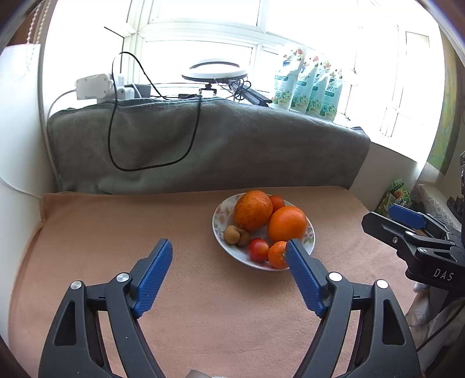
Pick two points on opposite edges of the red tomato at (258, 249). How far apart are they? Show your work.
True size ≈ 3.5 cm
Endpoints: (258, 237), (258, 262)
Size in the image = 262 - 237 = 25 px
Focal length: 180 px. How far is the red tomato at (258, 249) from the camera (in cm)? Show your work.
Distance = focal length × true size / size in the image = 180 × 3.5 / 25 = 25.2 cm
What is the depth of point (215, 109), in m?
0.29
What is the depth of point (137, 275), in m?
0.07
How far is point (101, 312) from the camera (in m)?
0.15
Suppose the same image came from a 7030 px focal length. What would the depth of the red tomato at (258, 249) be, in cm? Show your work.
Distance = focal length × true size / size in the image = 7030 × 3.5 / 25 = 984.2 cm
